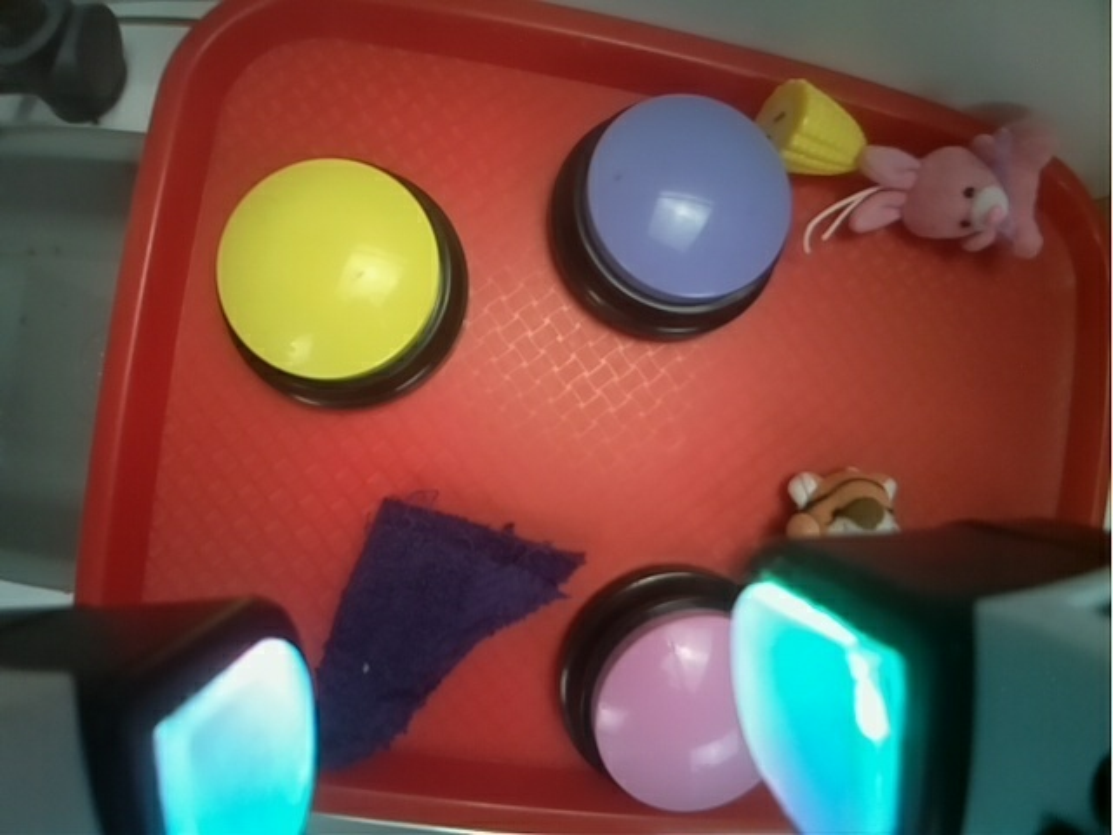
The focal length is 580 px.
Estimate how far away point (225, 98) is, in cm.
20.4
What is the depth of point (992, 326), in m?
0.233
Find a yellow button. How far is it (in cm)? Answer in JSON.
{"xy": [326, 260], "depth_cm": 17.7}
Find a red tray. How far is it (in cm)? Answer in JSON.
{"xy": [936, 366], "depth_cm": 23.0}
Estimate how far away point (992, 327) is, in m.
0.233
